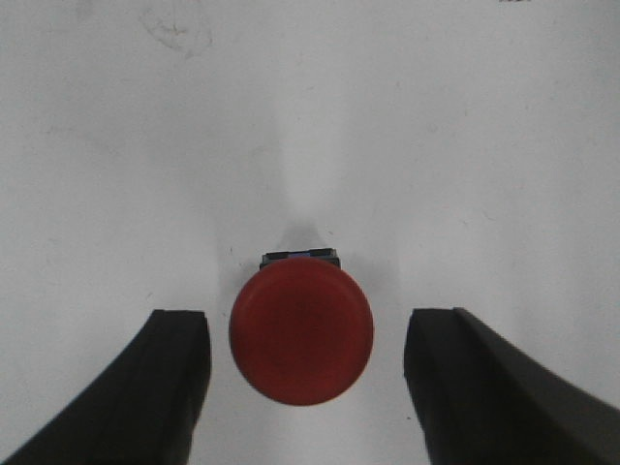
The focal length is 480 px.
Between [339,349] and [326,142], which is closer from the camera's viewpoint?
[339,349]

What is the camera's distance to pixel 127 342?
200 mm

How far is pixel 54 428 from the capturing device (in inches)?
2.95

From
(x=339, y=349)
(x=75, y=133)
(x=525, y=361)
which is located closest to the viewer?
(x=525, y=361)

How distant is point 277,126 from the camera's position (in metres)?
0.204

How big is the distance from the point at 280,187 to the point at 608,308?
5.98 inches

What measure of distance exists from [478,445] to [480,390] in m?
0.014

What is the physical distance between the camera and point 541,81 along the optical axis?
0.688ft

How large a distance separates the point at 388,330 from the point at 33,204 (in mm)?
157

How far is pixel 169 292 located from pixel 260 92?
0.092 meters

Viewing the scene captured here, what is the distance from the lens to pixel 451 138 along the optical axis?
208 millimetres

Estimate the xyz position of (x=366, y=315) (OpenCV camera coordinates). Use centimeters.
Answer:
(1.6, 2.7, 13.0)

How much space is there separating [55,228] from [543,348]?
0.212 m

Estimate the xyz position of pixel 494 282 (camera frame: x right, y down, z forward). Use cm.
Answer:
(8.0, 2.8, 20.8)

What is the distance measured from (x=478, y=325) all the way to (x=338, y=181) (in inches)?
4.36

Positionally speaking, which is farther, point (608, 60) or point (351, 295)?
point (608, 60)

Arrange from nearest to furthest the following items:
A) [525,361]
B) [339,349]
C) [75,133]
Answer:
[525,361] < [339,349] < [75,133]

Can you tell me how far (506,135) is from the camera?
0.209m

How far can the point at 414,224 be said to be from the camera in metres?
0.207

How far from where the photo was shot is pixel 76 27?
0.200 meters

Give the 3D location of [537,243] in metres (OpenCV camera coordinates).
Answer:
(0.098, 0.011, 0.209)

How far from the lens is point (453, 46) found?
20.8 cm

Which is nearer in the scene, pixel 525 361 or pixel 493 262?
pixel 525 361
